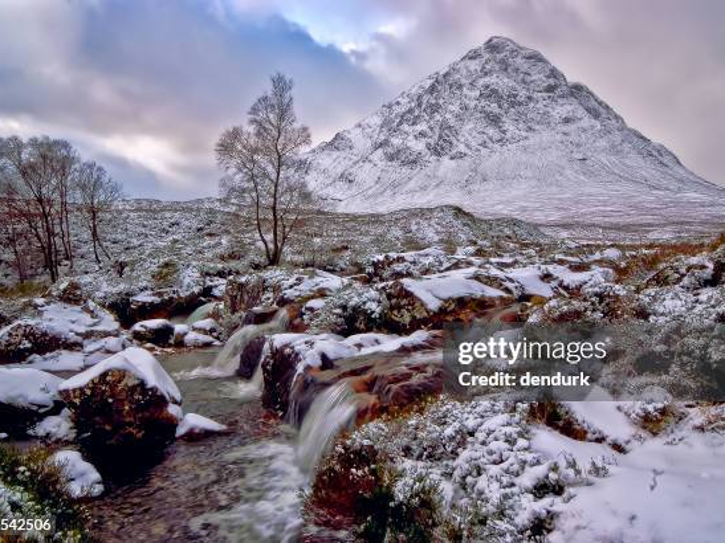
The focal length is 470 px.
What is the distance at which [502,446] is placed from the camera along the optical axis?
5203mm

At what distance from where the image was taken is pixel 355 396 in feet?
27.2

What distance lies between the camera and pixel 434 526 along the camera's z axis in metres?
4.91

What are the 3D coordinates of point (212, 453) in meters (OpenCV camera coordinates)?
(-2.92, 3.56, 9.26)

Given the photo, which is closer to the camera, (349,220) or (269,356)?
(269,356)

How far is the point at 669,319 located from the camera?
6.89 metres

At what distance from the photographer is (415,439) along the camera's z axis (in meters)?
6.12

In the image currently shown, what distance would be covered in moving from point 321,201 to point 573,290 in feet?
74.3

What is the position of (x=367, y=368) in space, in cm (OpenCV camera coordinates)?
(11, 198, 959)

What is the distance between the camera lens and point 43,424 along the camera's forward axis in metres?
9.66

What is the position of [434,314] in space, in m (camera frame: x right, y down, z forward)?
(1.89, 1.14, 12.44)

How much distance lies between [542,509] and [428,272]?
1530 centimetres

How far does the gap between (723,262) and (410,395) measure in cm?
631

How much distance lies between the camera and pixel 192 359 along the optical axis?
17899 millimetres

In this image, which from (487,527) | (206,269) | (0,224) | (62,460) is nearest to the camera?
(487,527)

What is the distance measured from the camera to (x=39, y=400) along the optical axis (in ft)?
32.5

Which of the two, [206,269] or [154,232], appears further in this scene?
[154,232]

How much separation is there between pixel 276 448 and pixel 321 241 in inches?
1219

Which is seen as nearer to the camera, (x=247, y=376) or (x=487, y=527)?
(x=487, y=527)

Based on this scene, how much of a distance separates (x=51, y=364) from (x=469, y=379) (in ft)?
47.1

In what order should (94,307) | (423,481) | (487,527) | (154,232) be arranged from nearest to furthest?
(487,527), (423,481), (94,307), (154,232)

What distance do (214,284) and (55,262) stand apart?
54.1ft

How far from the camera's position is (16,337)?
52.0ft
